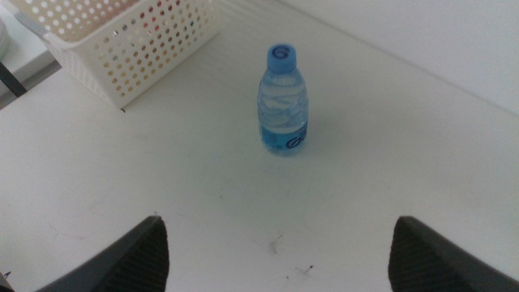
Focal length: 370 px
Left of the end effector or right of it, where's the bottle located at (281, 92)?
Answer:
Right, I think.
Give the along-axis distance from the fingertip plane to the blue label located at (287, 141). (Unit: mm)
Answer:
Close to 363 mm.
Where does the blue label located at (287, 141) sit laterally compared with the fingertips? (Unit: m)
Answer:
Close to 0.030 m to the right.
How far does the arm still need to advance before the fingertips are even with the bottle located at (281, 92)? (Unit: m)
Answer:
Roughly 0.317 m.
